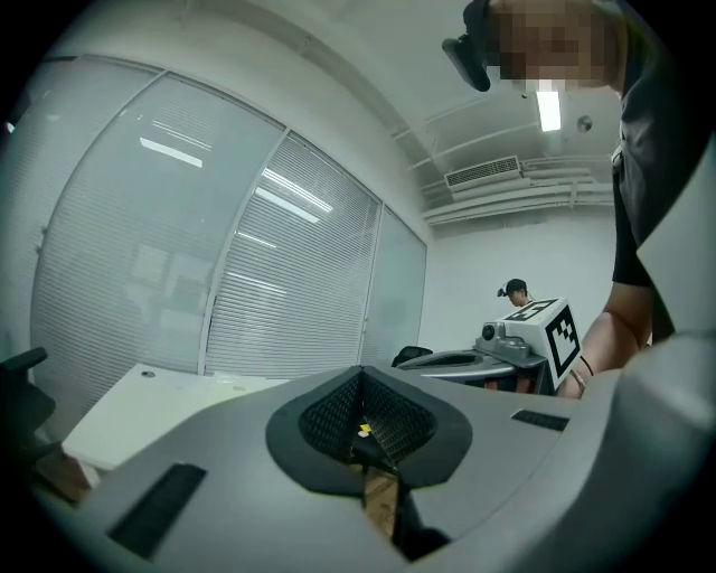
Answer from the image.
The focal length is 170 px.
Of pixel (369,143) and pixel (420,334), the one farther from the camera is pixel (420,334).
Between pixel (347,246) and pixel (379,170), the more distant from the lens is pixel (379,170).
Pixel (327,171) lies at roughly 1.15 metres from the camera.
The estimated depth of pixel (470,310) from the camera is 1.80 metres.
